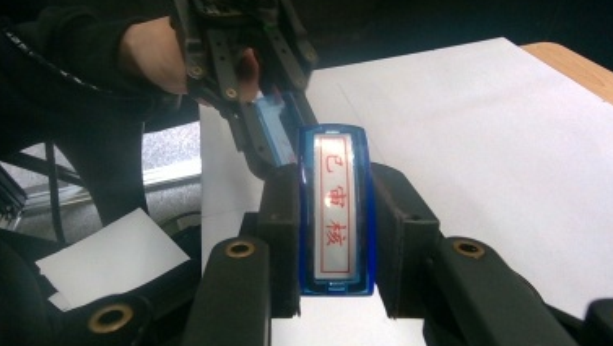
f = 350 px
Which one's further back, the spot at (30, 233) or the spot at (452, 265)? spot at (30, 233)
How far off is the spot at (438, 148) from whoever took this picture in m? 0.397
Taking 0.07 meters as the threshold, is the spot at (339, 129) beyond it from the camera? yep
Camera distance of the spot at (457, 286) in m? 0.062
Compare the depth of the spot at (465, 259) and the spot at (363, 91). Which is farther? spot at (363, 91)
How far is the spot at (363, 91) located from the spot at (465, 259) in m? 0.443
